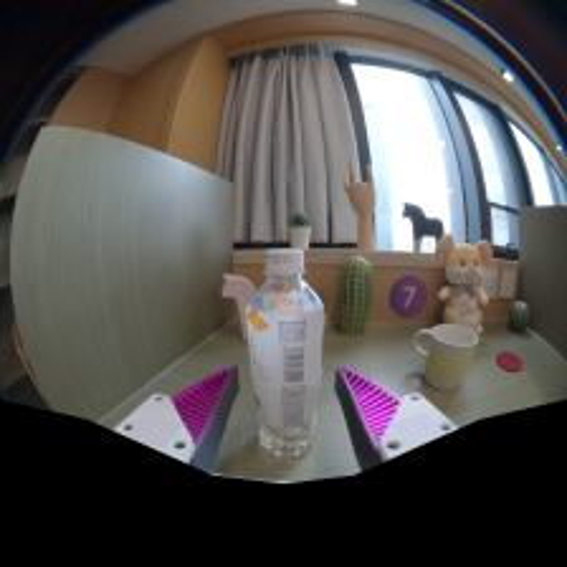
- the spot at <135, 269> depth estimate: 28.7 cm.
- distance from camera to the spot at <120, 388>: 23.6 cm.
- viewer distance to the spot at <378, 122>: 95.4 cm.
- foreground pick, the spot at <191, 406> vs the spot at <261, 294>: The spot at <191, 406>.
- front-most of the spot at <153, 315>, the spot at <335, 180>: The spot at <153, 315>.
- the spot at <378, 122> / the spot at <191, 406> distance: 145.5 cm.
